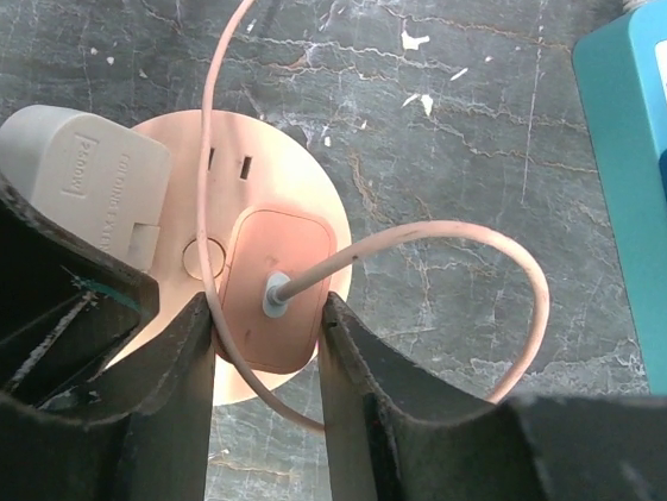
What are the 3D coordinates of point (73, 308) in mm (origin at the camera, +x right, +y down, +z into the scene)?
(-59, 13, 111)

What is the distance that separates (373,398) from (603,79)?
0.589 ft

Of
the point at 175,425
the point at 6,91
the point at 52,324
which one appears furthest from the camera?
the point at 6,91

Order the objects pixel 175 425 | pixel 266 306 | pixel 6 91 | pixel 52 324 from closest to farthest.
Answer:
pixel 175 425, pixel 52 324, pixel 266 306, pixel 6 91

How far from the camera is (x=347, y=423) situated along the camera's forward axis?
0.315ft

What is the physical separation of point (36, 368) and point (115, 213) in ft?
0.168

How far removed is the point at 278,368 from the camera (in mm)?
132

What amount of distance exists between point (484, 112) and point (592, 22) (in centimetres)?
5.7

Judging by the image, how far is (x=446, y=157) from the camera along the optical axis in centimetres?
21.0

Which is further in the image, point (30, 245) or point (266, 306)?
point (266, 306)

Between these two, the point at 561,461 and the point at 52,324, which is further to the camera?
the point at 52,324

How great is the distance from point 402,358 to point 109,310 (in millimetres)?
75

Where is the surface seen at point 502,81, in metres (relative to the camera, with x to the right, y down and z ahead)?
(0.066, -0.067, 0.212)

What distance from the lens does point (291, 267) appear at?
13.2cm

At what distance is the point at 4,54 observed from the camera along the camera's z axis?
7.17 inches

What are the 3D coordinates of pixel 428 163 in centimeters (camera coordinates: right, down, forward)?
(3.7, -3.4, 20.9)

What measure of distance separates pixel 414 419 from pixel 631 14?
0.615 feet

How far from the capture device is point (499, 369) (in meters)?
0.217

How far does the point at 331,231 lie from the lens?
0.437 feet

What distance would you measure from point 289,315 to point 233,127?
72 mm

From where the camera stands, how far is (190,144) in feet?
0.547

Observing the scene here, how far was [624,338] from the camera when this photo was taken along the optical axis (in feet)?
0.737

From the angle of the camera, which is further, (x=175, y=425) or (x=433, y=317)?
(x=433, y=317)
